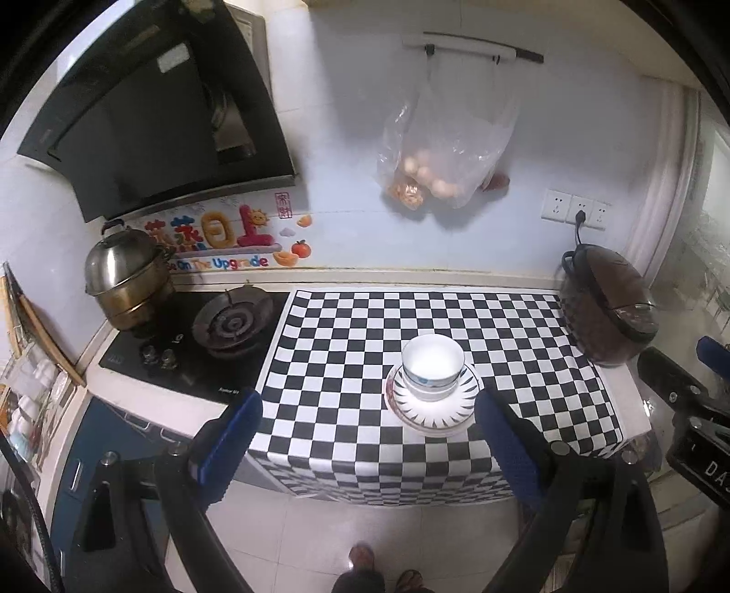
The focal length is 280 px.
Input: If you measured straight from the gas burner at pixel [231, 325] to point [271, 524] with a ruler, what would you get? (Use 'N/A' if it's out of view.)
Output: ~89.1 cm
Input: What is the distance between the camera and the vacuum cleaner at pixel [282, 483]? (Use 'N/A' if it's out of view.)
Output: N/A
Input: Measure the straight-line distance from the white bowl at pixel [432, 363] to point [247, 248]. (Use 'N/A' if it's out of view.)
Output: ~65.9 cm
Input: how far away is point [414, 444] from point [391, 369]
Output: ~15.9 cm
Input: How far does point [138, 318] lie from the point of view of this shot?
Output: ~59.5 cm
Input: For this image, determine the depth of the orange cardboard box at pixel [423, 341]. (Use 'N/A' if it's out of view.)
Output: N/A
